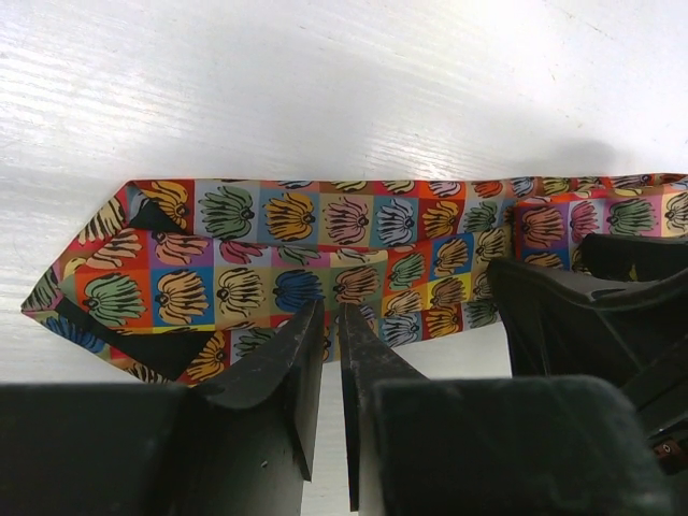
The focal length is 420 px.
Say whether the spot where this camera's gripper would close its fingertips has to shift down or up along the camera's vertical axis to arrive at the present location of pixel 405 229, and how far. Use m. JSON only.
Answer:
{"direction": "up", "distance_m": 0.030}

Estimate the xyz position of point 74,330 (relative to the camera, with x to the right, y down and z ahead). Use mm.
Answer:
(-90, 22, 138)

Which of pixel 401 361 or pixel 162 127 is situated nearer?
pixel 401 361

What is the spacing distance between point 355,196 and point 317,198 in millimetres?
15

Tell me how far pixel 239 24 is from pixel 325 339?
11.6 cm

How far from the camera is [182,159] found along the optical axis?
140 mm

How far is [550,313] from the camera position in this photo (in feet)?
0.453

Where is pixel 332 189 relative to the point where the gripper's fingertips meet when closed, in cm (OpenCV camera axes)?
(0.0, -4.4, 0.9)

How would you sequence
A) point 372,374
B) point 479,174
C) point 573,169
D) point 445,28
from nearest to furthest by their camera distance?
point 372,374
point 445,28
point 479,174
point 573,169

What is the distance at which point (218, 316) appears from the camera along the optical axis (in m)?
0.149

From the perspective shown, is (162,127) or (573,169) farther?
(573,169)

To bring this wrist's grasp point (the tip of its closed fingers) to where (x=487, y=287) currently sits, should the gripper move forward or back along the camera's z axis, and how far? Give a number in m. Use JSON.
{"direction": "forward", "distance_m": 0.045}

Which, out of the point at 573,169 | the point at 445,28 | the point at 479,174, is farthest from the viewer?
the point at 573,169

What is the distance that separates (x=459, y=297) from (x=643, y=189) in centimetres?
9.1

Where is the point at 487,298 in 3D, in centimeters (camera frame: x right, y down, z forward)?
(6.7, 1.6, 20.0)

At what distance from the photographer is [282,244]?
6.09 inches

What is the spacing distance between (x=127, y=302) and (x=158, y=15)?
0.091 metres

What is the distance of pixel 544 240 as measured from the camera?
177 millimetres

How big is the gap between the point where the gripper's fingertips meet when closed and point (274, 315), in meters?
0.022

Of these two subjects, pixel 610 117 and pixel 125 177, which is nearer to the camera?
pixel 125 177

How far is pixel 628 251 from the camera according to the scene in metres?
0.161

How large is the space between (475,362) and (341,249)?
100 millimetres

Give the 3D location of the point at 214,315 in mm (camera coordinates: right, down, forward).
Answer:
(-47, 18, 149)

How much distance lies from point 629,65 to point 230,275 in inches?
8.64

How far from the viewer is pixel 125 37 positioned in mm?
127

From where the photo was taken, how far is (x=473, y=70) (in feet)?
0.577

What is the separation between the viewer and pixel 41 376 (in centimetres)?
13.7
